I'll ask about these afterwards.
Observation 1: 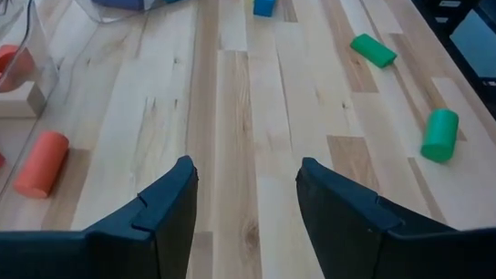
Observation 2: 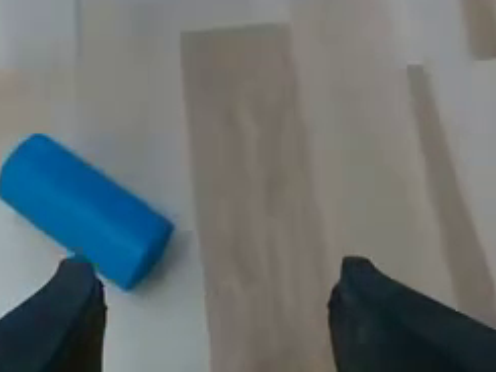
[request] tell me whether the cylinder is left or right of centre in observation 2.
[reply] Left.
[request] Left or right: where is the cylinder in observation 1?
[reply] Left.
